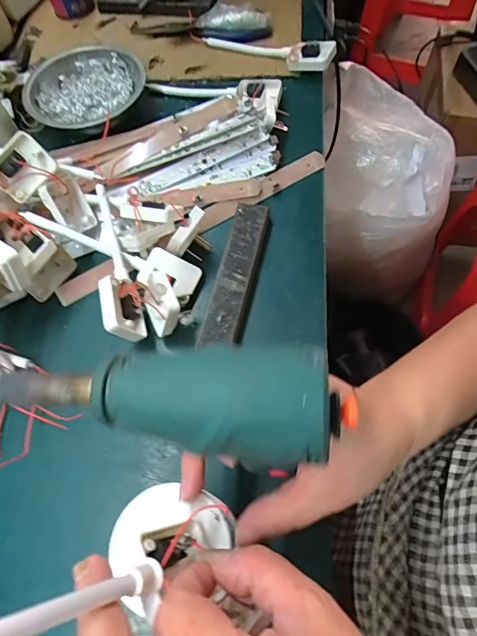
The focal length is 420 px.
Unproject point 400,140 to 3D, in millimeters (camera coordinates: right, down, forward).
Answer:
(254, -278, 661)

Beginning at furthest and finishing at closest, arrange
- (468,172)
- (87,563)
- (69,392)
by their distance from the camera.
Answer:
(468,172) → (87,563) → (69,392)

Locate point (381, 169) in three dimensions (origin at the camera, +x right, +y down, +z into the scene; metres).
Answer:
(0.234, -0.244, 0.693)

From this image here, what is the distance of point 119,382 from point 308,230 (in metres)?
0.287

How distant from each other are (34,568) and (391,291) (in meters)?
0.931

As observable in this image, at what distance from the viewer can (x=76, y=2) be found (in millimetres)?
516

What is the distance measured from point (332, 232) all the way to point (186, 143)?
312 millimetres

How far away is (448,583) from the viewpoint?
0.238m

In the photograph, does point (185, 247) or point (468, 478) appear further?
point (185, 247)

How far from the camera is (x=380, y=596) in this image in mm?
312

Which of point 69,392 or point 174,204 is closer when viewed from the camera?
point 69,392

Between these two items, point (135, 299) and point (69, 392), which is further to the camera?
point (135, 299)

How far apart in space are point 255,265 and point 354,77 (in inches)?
18.33

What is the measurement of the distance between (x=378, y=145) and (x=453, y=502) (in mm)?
558

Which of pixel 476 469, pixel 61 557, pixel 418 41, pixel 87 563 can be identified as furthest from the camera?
pixel 418 41

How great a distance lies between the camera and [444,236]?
110.1 cm

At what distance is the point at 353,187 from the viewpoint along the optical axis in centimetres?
66.0

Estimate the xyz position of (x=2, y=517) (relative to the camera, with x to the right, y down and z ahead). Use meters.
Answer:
(-0.170, 0.144, 0.304)

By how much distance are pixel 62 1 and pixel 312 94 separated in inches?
13.06

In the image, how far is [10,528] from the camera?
0.982 ft

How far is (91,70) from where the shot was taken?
0.471m

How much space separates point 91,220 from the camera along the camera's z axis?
38.7 cm

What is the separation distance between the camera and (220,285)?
1.170 ft
